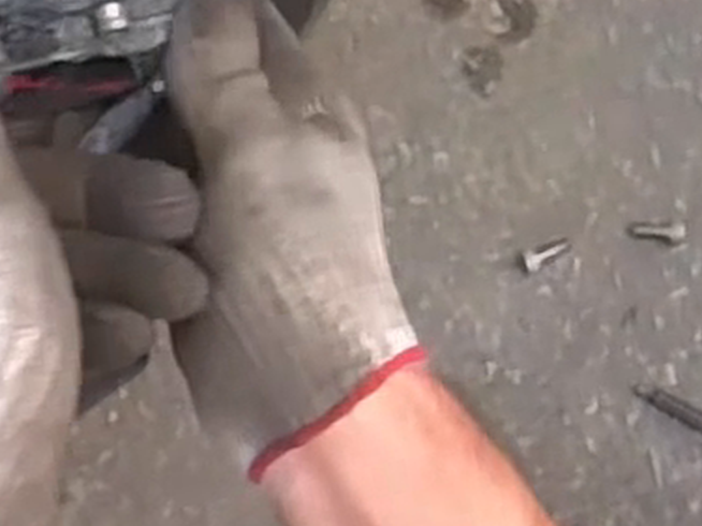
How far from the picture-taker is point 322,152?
1.137ft

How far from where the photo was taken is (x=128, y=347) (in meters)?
0.323

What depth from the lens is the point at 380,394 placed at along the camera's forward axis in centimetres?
33.5

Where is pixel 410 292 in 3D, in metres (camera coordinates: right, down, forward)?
(0.034, 0.016, 0.688)

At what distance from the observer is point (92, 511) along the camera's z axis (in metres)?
0.688

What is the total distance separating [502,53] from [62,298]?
1.535 ft

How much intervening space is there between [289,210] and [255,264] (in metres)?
0.016

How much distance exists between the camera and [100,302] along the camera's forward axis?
31.9 cm

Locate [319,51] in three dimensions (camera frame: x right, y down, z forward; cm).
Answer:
(-1.7, -12.1, 72.2)

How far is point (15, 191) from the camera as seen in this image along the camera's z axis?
0.928 ft

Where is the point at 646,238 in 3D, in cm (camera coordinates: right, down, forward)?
(16.2, -1.3, 67.6)

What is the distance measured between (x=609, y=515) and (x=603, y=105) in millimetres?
224

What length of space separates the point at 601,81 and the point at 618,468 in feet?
0.706

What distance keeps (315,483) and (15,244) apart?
0.368ft

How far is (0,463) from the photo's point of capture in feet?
0.877

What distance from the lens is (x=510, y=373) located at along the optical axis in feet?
2.202

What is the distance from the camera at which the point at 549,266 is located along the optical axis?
67.8 cm
